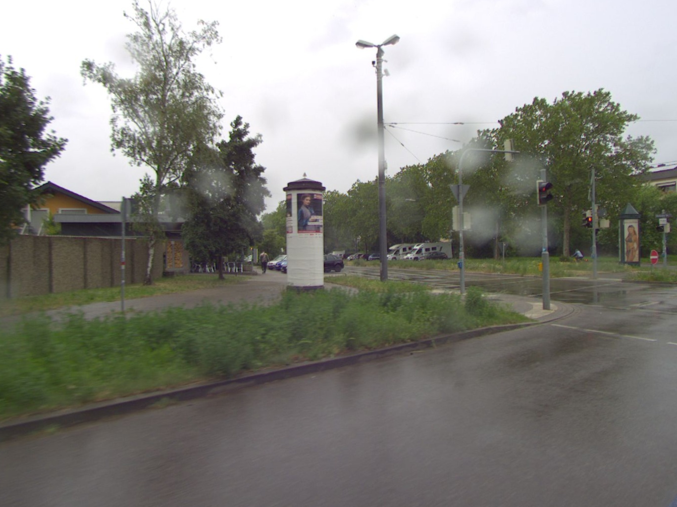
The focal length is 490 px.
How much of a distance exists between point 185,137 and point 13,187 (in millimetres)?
8040

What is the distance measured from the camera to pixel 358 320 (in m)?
7.60

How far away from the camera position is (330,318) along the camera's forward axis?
25.2 feet

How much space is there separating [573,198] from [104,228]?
139 feet

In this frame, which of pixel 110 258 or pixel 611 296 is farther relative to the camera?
pixel 110 258

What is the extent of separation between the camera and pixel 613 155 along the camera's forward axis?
151 ft

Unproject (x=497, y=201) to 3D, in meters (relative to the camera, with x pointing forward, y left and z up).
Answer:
(55.24, -17.40, 5.51)

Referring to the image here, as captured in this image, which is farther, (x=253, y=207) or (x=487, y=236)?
(x=487, y=236)

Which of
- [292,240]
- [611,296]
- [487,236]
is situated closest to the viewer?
[611,296]

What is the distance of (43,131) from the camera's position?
1504cm

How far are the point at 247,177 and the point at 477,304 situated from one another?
1896 centimetres

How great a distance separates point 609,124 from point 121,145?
1661 inches

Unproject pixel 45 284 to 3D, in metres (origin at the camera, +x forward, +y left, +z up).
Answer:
(19.28, 11.93, -1.21)

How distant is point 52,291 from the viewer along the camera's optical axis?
1950 cm

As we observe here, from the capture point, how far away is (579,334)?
8.48 m

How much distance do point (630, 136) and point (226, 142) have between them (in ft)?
123

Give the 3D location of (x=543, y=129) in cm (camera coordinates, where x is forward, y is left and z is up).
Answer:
(4709, -1905, 1119)

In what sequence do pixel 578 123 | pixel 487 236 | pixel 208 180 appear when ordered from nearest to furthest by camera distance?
pixel 208 180
pixel 578 123
pixel 487 236

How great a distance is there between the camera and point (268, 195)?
26526 millimetres

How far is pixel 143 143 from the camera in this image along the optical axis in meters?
22.6

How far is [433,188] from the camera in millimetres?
73294

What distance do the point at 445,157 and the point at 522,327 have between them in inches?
2528

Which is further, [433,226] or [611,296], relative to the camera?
[433,226]
